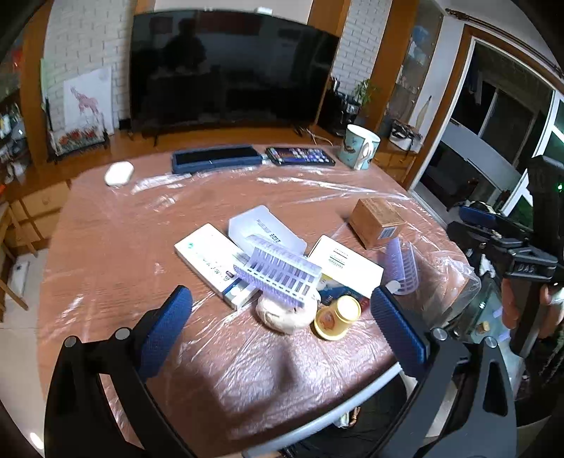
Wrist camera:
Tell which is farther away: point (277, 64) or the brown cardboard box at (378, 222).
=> point (277, 64)
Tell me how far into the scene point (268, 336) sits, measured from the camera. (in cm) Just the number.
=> 17.9
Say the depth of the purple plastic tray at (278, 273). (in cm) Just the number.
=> 17.2
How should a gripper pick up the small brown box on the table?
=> It should grip the box gently by two opposite sides so that the box isn't crushed.
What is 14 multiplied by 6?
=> 14 multiplied by 6 is 84.
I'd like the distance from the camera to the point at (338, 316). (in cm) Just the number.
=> 16.5
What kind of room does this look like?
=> It looks like a living room in a home, with a large television and a white brick wall.
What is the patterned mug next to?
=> The mug is next to a dark handheld device with buttons, near the back edge of the table.
